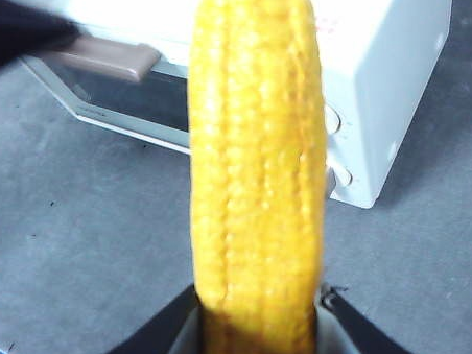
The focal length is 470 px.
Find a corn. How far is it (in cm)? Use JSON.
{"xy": [258, 139], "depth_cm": 10.9}
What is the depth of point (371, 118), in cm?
31.4
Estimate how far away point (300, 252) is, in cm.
11.4
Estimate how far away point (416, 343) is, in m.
0.380
